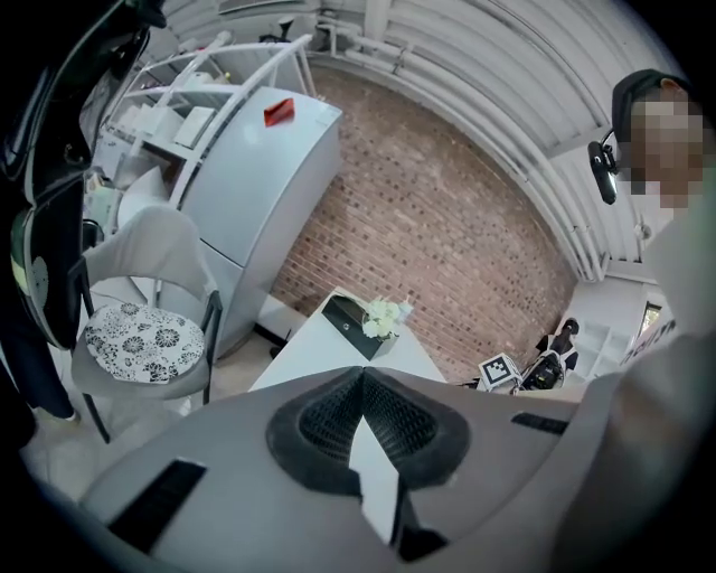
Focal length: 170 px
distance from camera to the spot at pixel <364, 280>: 1323 mm
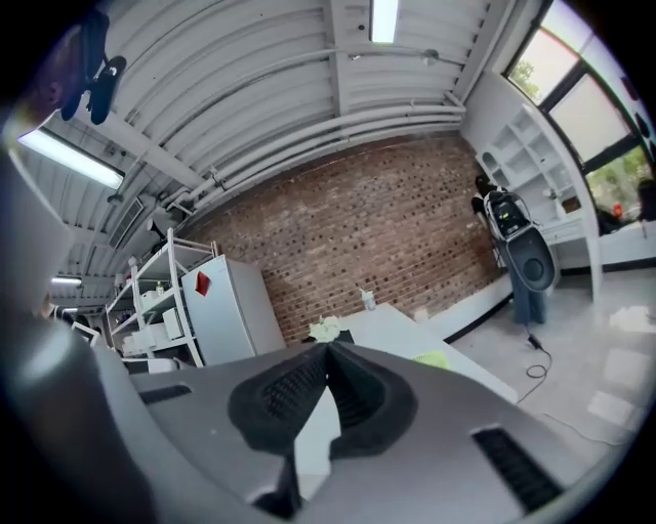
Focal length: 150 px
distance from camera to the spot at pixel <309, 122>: 1481 mm
